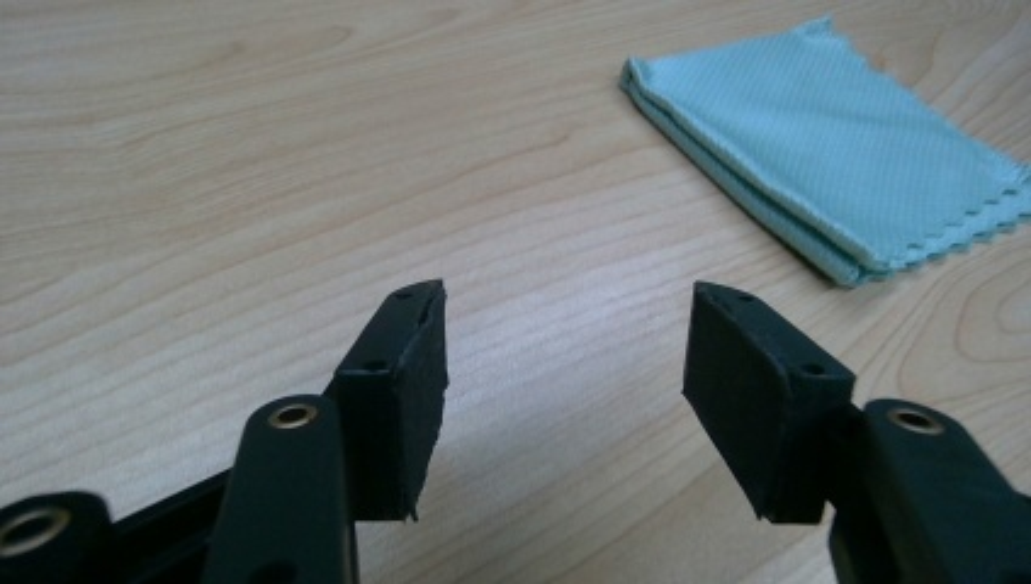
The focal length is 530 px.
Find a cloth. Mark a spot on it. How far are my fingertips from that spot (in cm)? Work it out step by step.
Where the fingertips would meet: at (560, 327), depth ≈ 11.4 cm
Cloth: at (849, 169), depth ≈ 20.1 cm
Forward = object depth - fingertip depth = 20.1 - 11.4 = 8.7 cm
Right of the fingertips ≈ 11.8 cm
Down from the fingertips ≈ -5.5 cm
Distance = sqrt(forward^2 + right^2 + down^2) = sqrt(8.7^2 + 11.8^2 + (-5.5)^2) = 15.7 cm
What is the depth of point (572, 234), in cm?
16.5
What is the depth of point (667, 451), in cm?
12.7
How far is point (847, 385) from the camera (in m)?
0.068
